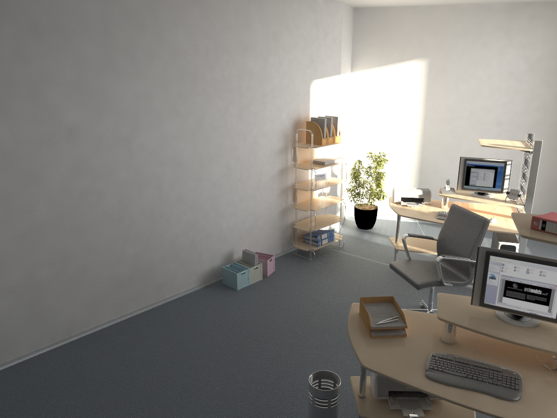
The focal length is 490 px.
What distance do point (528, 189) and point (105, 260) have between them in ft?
13.7

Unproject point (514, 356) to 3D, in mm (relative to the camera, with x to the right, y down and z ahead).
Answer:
(1345, 839, 2774)

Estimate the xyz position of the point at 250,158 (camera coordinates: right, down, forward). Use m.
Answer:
(-0.31, -0.56, 5.39)

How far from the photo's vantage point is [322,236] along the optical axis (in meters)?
6.00

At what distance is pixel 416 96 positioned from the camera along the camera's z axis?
677cm

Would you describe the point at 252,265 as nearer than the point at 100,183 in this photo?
No

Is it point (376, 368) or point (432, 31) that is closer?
point (376, 368)

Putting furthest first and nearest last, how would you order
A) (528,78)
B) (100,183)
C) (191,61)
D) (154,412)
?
(528,78) > (191,61) > (100,183) > (154,412)

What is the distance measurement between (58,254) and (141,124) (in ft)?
4.31

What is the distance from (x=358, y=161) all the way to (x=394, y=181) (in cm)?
93

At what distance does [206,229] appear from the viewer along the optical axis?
5.15 m

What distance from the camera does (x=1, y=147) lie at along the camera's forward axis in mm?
3582

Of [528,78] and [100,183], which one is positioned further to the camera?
[528,78]

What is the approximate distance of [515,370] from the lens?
2652 mm

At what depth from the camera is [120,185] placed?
4.33 meters

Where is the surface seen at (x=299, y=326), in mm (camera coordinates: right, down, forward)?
(194, 1079, 4473)

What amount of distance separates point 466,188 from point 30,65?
4361 mm

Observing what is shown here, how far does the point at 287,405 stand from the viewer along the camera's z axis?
347cm

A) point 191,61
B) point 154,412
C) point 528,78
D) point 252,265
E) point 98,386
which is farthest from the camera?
point 528,78

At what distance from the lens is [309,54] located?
18.8 ft

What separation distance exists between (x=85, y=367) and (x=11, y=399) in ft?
1.78

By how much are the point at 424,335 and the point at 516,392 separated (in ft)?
2.08

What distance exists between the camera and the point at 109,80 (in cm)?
406
